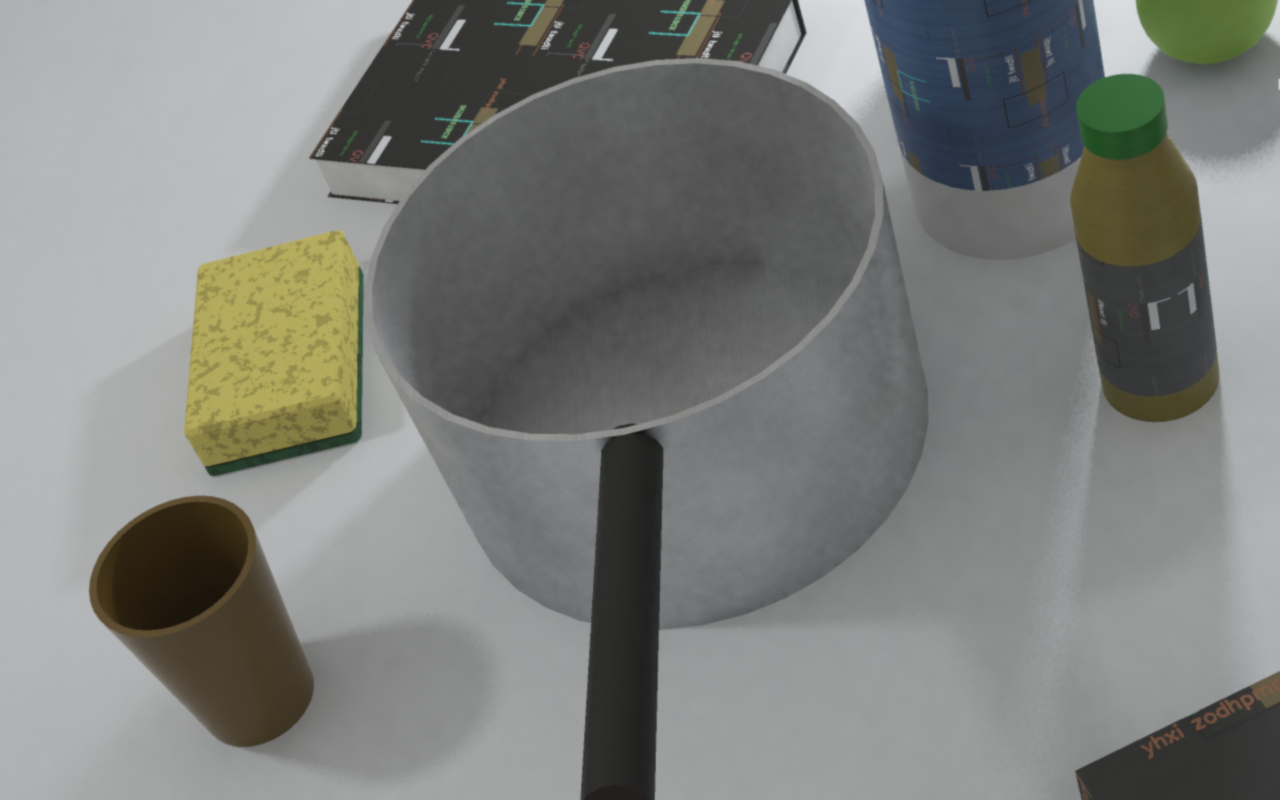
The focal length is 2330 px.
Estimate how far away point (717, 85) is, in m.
0.930
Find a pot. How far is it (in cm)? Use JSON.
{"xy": [645, 313], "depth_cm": 99.9}
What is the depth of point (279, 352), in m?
1.004
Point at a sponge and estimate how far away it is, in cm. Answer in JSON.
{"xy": [276, 354], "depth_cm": 100.4}
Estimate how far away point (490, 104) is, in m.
1.088
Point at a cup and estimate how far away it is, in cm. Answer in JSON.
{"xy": [225, 646], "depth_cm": 84.9}
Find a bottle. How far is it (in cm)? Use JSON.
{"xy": [1142, 254], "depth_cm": 82.7}
